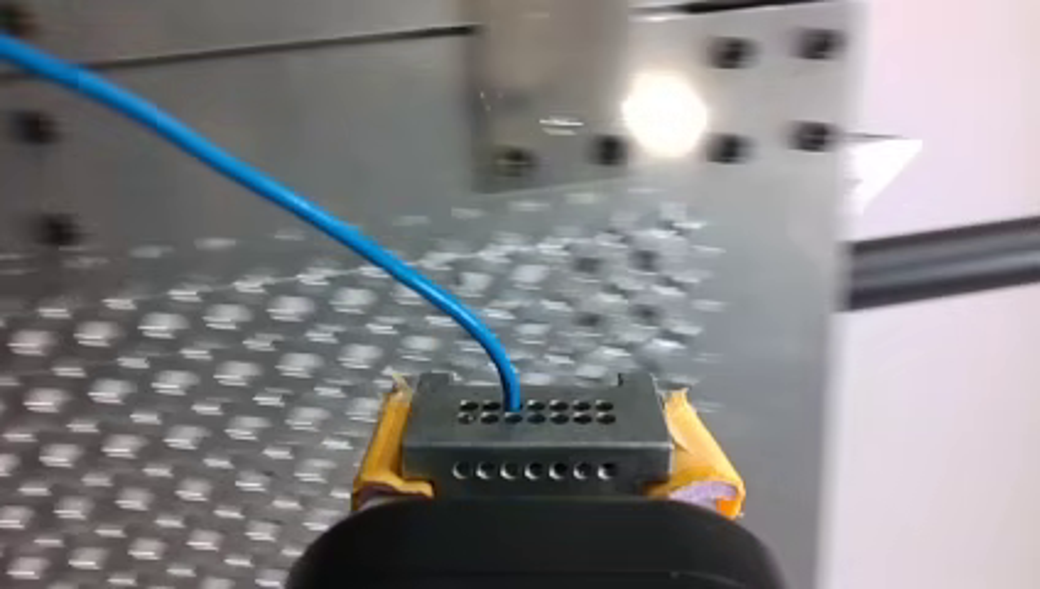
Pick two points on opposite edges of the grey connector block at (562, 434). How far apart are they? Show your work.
Actual span ≈ 3.9 cm
Edge pixels: (405, 434), (668, 434)
Apparent span = 668 − 405 = 263 px
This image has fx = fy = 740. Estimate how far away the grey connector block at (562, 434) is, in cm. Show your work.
Distance from the camera = focal length × actual span / apparent span = 740 × 3.9 / 263 = 11.0 cm
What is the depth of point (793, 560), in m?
0.303
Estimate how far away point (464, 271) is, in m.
0.250
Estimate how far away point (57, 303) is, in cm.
23.6
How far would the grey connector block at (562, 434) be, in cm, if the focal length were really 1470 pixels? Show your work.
Distance from the camera = focal length × actual span / apparent span = 1470 × 3.9 / 263 = 21.8 cm
